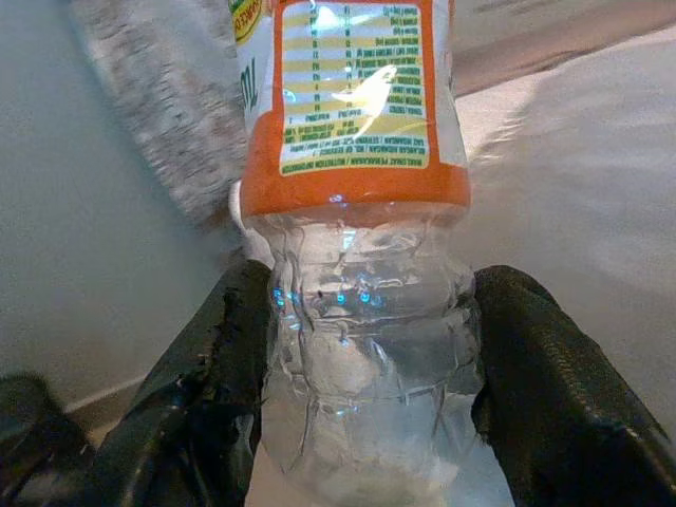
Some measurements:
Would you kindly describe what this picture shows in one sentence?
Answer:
A close-up view shows a clear plastic bottle with an orange and white label, turned upside down between two dark gripper fingers, with pale surfaces and a grey fuzzy-looking material behind it.
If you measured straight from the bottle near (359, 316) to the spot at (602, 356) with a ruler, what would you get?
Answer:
3.9 centimeters
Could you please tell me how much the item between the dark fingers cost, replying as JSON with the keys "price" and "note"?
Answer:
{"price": null, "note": "I'm sorry, but the price can't be told from this photo."}
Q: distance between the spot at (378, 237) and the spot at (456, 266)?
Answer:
1.7 centimeters
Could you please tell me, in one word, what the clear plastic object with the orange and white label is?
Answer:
Bottle
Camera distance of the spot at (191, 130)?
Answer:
65.6 centimeters
